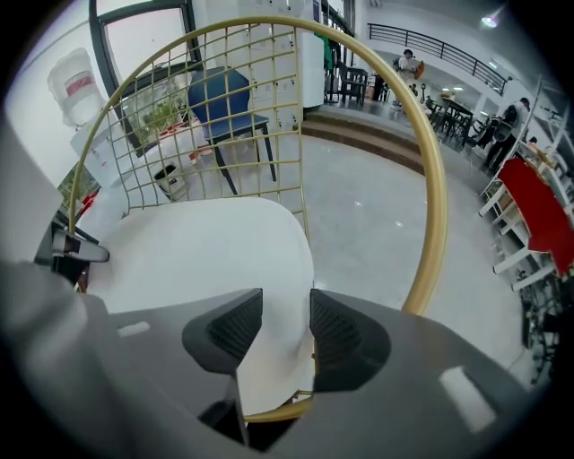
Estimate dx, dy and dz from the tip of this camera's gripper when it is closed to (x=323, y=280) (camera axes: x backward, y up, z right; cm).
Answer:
(-44.6, -17.9, 16.0)

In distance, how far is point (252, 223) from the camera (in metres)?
0.164

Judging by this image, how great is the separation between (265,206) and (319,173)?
3.095 ft

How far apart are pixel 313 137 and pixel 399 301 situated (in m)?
1.725

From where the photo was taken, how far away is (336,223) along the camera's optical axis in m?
0.715

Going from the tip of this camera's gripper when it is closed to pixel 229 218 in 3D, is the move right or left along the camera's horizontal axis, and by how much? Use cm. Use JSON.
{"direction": "left", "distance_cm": 7.0}

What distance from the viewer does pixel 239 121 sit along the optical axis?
2.244ft

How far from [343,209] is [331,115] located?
1593 mm

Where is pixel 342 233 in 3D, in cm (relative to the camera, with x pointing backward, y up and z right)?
(-67.8, -3.8, 28.3)

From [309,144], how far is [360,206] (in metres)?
0.949

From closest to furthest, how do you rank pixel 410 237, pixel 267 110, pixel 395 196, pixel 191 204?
1. pixel 191 204
2. pixel 410 237
3. pixel 395 196
4. pixel 267 110

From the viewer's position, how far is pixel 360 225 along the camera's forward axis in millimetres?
697

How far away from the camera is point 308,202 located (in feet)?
2.696

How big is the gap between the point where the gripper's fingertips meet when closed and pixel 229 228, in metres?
0.103

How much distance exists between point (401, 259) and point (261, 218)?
2.442 feet

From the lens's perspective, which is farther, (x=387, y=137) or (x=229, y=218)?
(x=387, y=137)

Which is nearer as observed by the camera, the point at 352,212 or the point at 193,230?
the point at 193,230

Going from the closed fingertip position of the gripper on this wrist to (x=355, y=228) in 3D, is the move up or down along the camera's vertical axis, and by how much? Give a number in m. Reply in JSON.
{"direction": "up", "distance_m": 0.043}

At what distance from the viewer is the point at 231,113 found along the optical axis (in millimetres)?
752

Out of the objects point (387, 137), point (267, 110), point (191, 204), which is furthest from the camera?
point (387, 137)

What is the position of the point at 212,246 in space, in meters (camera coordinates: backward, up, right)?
(-0.158, -0.025, -0.096)

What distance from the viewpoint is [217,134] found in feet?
1.875

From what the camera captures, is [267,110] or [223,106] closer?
[223,106]

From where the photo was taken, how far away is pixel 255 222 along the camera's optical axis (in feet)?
0.537

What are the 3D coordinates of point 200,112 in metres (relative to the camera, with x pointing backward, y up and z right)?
(-0.638, 0.744, -0.570)

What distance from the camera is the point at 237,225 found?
16.5 centimetres

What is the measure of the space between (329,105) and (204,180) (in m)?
2.101
